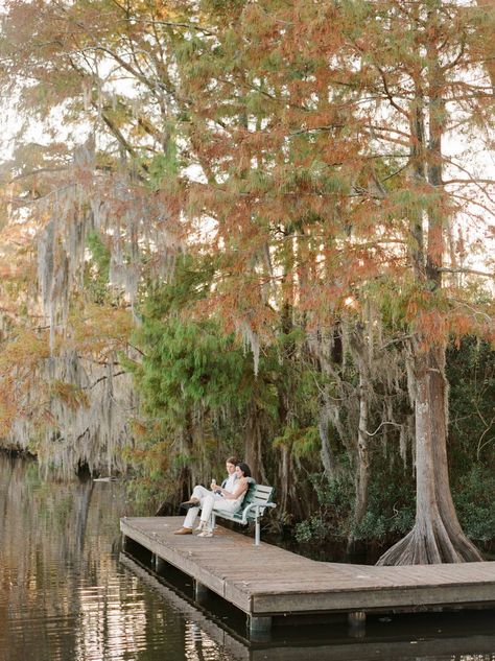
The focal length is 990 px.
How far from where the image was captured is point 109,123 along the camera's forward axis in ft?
58.1

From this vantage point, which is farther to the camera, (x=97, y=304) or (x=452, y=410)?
(x=97, y=304)

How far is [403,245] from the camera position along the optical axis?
12.2 metres

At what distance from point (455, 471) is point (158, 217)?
6.89m

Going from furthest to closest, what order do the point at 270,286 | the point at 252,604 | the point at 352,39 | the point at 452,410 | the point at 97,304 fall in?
the point at 97,304 > the point at 452,410 > the point at 270,286 > the point at 352,39 > the point at 252,604

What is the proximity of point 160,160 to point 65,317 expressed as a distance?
3.35 metres

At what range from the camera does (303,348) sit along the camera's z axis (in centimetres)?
1744

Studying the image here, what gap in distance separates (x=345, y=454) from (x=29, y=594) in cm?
822

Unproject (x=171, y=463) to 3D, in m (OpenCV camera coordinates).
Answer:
(-1.43, 2.51, 18.64)

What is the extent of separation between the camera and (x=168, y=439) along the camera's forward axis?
62.2 feet

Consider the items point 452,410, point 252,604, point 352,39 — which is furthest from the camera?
point 452,410

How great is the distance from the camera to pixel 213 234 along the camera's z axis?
50.2 feet

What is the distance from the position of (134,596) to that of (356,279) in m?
4.38

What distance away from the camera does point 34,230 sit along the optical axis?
22.3 meters

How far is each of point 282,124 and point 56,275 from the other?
5849 mm

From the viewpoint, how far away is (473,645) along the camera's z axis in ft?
28.4

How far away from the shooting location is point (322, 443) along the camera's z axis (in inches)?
693

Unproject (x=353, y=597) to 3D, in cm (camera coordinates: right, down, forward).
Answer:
(99, 249, 916)

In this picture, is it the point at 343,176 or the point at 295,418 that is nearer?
the point at 343,176

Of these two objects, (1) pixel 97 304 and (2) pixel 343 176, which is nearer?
(2) pixel 343 176

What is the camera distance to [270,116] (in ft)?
43.7

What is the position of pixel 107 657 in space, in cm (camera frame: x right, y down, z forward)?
(-112, 260, 785)

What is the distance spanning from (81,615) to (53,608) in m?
0.54
